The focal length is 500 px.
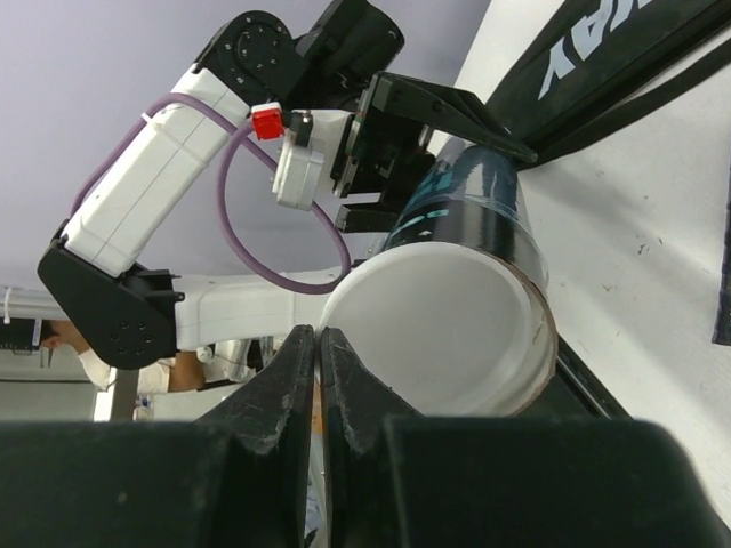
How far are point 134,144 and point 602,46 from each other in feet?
1.373

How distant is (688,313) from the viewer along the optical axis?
0.380m

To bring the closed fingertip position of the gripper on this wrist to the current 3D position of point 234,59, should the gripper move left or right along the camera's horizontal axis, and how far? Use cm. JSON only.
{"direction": "left", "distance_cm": 8.6}

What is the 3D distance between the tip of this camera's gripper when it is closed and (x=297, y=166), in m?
0.194

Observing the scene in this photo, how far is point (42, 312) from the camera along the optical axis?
682mm

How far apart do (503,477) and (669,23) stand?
491 millimetres

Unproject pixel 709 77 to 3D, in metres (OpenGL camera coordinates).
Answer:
(0.254, 0.146, -0.384)

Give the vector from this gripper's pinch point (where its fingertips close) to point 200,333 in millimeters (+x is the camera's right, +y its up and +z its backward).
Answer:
(-136, -37, -293)

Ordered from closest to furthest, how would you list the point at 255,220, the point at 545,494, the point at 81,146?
the point at 545,494, the point at 81,146, the point at 255,220

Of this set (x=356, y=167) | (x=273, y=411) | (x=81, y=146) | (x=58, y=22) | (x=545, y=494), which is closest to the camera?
(x=545, y=494)

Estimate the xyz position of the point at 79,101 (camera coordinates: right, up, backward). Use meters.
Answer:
(-0.358, 0.217, -0.589)

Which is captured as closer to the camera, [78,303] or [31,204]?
[78,303]

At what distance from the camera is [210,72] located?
14.74 inches

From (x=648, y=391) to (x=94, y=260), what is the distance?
450 mm

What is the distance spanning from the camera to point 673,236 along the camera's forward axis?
1.297 ft

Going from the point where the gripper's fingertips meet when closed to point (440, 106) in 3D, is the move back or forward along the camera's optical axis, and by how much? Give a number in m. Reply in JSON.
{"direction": "forward", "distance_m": 0.206}

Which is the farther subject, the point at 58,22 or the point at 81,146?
the point at 81,146

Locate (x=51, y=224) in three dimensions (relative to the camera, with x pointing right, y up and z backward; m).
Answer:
(-0.436, 0.069, -0.652)

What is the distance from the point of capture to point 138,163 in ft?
1.235

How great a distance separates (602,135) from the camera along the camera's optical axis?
1.503 feet

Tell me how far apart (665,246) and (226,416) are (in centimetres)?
41.3

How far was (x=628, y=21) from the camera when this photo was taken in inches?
17.46

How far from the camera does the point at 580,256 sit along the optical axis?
469 millimetres

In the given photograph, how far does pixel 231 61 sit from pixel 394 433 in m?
0.394

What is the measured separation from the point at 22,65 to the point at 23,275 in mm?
291

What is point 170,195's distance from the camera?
39.7 cm

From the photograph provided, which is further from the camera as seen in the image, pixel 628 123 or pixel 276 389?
pixel 628 123
